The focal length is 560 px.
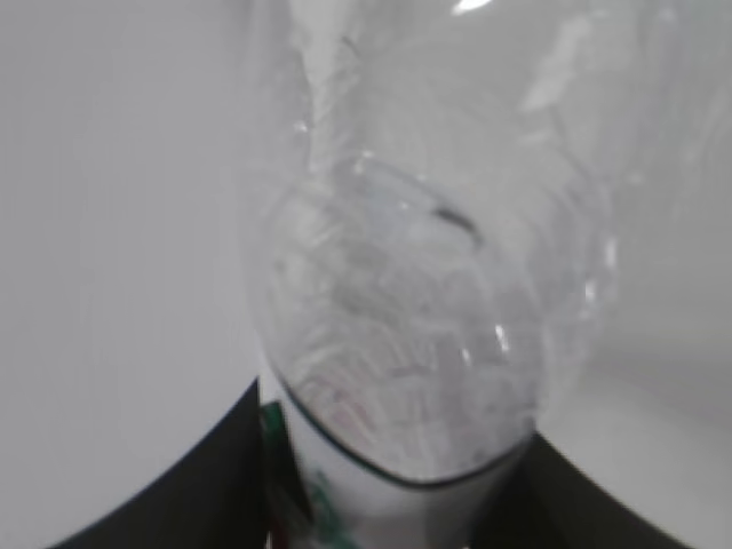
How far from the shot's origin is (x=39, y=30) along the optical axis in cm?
33.1

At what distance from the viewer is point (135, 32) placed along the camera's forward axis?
1.177ft

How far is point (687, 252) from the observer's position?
21.4 cm

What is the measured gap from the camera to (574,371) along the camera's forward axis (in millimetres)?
267

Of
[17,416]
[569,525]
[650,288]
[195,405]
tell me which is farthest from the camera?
[195,405]

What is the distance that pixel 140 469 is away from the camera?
0.33 meters

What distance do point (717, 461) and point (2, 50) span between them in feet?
1.34

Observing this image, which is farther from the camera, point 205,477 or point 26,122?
point 26,122

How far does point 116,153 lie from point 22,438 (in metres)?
0.17

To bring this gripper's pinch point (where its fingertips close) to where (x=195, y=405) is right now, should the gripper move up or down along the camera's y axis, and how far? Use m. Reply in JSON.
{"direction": "down", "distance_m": 0.060}

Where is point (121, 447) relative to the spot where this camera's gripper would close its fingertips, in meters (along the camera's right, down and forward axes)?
(-0.141, 0.078, 0.203)

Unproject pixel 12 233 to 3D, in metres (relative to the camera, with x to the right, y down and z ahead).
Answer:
(-0.193, -0.012, 0.310)

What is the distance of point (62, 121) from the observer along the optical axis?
33.1 cm

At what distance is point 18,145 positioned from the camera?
0.32 meters

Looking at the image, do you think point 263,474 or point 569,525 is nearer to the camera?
point 569,525

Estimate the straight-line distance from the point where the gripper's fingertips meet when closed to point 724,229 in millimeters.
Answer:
154

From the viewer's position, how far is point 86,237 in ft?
1.08

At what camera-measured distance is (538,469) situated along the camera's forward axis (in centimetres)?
8.4

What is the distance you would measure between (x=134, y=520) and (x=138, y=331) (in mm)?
287

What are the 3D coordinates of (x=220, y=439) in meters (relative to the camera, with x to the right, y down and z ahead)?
(-0.023, 0.029, 0.090)

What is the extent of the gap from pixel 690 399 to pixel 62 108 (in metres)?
0.35

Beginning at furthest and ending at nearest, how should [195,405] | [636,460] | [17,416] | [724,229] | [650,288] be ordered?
[195,405]
[17,416]
[636,460]
[650,288]
[724,229]

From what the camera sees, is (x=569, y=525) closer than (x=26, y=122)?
Yes

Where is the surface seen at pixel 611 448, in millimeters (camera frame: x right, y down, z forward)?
(115, 91, 266)

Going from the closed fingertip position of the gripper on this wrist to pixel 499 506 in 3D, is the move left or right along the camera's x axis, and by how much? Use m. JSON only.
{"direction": "right", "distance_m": 0.019}

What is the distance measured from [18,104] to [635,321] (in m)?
0.34

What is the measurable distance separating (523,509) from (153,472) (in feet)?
1.00
